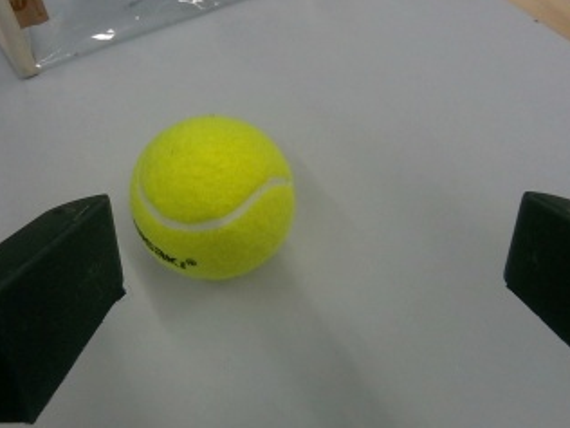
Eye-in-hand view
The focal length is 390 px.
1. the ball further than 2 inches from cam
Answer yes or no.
yes
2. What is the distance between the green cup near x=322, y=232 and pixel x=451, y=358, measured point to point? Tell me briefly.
I can't find the green cup in this picture.
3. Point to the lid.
No lid in view, so I can't say.
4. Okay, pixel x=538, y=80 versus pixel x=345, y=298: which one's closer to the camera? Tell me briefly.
Of pixel x=345, y=298 and pixel x=538, y=80, the one nearer the lens is pixel x=345, y=298.
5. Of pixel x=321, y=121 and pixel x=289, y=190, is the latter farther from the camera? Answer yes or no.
no
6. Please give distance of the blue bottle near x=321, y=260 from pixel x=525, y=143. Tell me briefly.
I'd need a view that shows the blue bottle, and this one doesn't.
